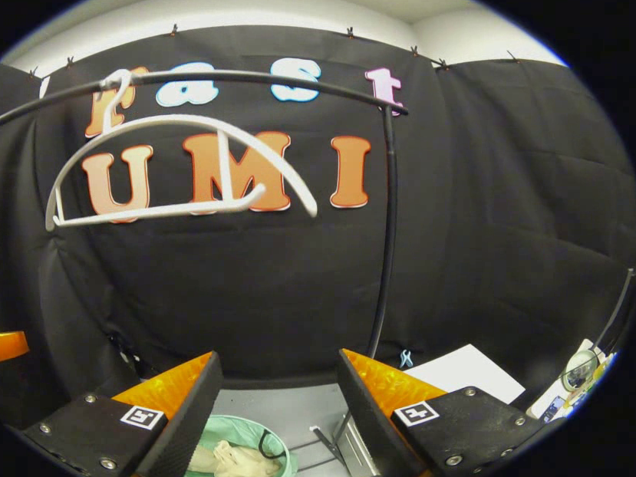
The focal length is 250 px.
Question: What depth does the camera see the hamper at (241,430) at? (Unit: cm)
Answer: It's 49.7 cm away.

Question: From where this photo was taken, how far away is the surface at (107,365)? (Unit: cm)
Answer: Somewhere near 70.3 cm.

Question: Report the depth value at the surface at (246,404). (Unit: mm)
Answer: I'd say 1015 mm.

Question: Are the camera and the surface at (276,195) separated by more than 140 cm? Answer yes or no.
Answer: No.

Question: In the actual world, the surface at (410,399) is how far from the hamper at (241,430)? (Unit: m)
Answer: Around 0.763 m.

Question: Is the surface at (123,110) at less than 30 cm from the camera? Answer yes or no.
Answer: No.

